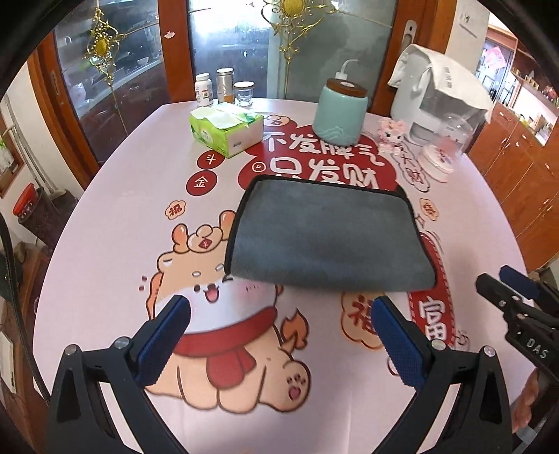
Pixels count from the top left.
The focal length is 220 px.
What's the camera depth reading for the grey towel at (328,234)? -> 296 mm
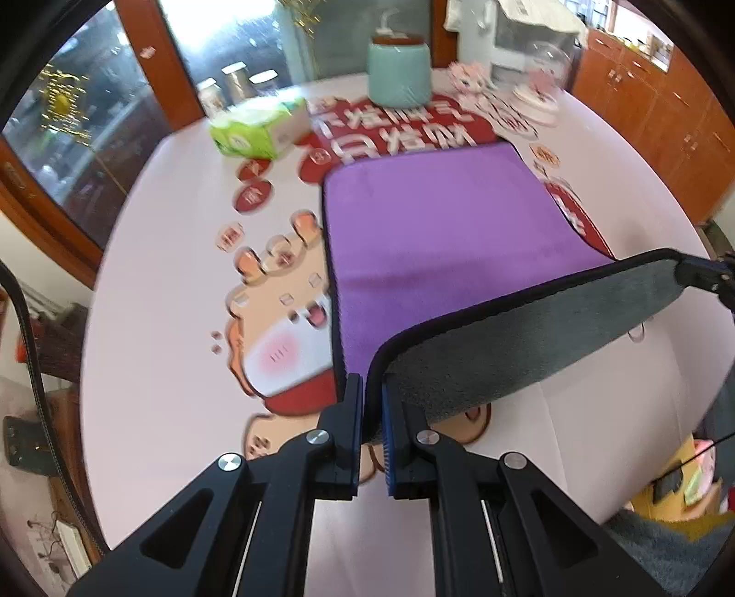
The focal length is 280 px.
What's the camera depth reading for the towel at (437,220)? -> 276 mm
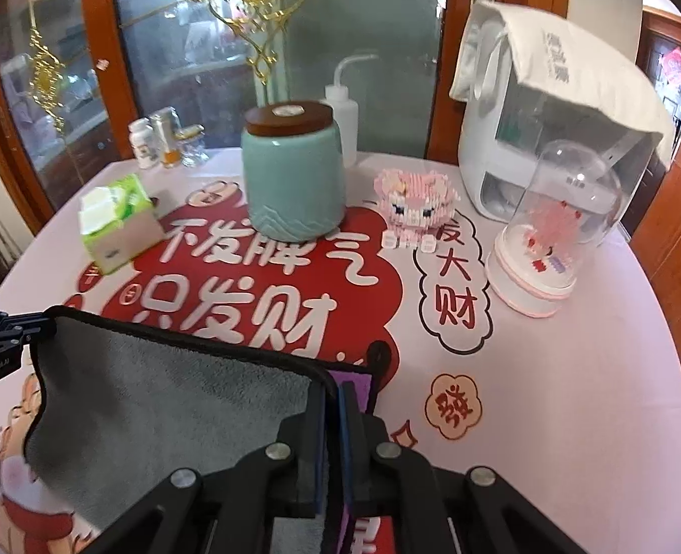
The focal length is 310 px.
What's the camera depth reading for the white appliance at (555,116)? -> 262 mm
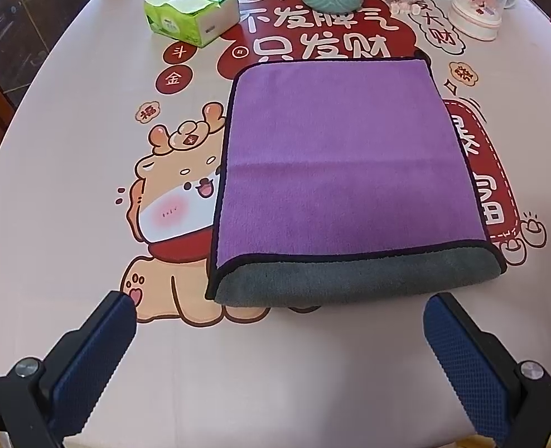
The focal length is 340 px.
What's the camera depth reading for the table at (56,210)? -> 366 mm
